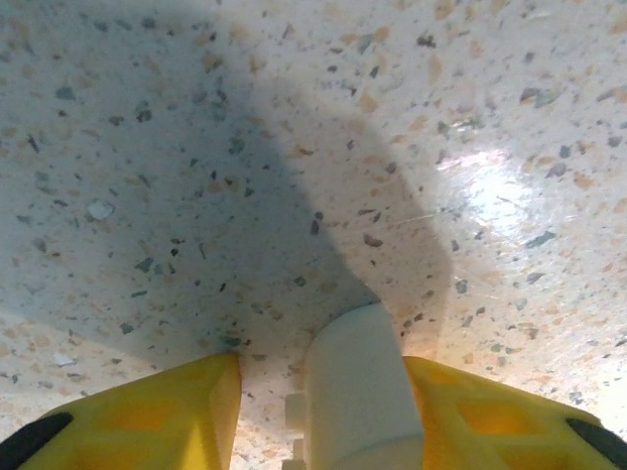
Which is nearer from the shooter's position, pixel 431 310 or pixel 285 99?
pixel 285 99

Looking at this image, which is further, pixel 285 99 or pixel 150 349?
pixel 150 349

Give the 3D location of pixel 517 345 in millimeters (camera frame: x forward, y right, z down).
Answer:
(92, 48, 26)

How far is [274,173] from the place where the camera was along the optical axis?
7.1 centimetres

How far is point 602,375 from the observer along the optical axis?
0.097 m

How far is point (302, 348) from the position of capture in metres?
0.090

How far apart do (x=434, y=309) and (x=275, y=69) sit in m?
0.059

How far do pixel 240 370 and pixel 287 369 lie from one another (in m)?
0.011

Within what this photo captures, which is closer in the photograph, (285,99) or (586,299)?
(285,99)

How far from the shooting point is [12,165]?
0.224 feet

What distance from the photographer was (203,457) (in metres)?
0.066

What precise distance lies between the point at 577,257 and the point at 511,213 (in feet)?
0.063

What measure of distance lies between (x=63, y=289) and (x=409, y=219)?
72mm

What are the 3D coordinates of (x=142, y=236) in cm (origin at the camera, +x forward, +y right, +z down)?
(7.6, -3.3, 0.0)

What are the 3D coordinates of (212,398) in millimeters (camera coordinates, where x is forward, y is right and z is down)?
(71, -18, 30)

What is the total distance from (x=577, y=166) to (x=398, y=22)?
4.2 cm

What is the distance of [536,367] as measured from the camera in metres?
0.095

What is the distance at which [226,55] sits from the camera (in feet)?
0.201

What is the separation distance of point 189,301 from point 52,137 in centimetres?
3.9

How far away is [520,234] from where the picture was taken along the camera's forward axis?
7.8 cm

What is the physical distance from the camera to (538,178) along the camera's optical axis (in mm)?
72
